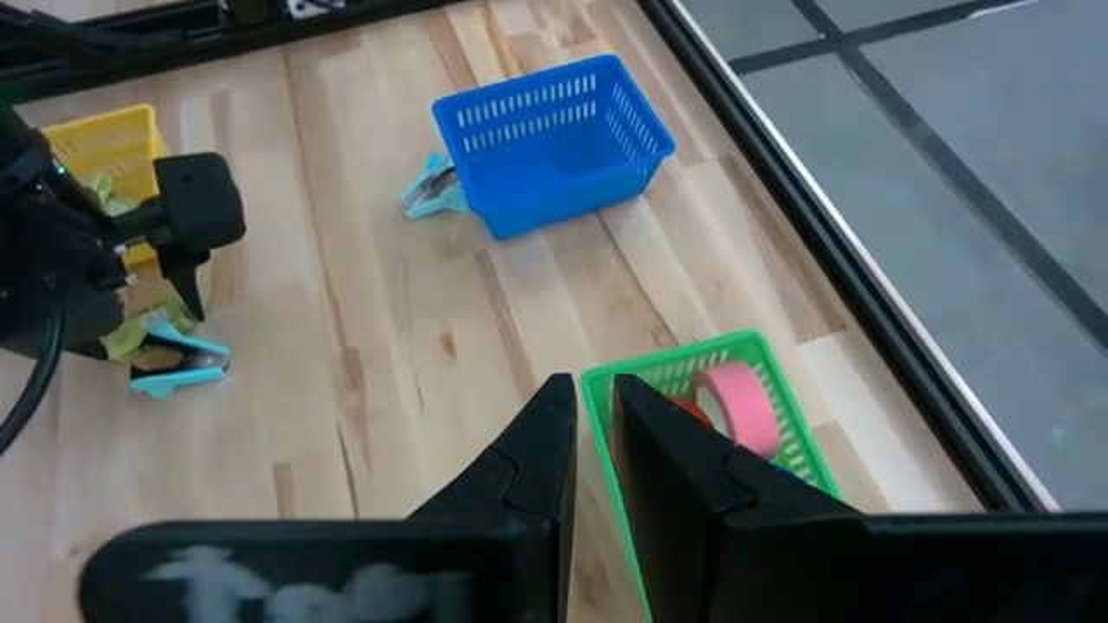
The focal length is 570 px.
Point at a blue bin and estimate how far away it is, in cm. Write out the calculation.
Position in the image: (560, 141)
Edge pixels: (536, 74), (580, 213)
Apparent size = sqrt((580 - 536)**2 + (213 - 74)**2) = 146 px
Physical size ~ 11.9 cm
Distance = focal length * physical size / apparent size = 570 * 11.9 / 146 = 46.5 cm
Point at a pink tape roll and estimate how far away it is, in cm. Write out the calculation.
Position in the image: (733, 398)
Edge pixels: (711, 367), (775, 456)
Apparent size = sqrt((775 - 711)**2 + (456 - 367)**2) = 110 px
Physical size ~ 5.9 cm
Distance = focal length * physical size / apparent size = 570 * 5.9 / 110 = 30.6 cm
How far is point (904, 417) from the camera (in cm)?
37.1
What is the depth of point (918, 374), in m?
0.37
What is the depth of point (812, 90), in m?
1.79
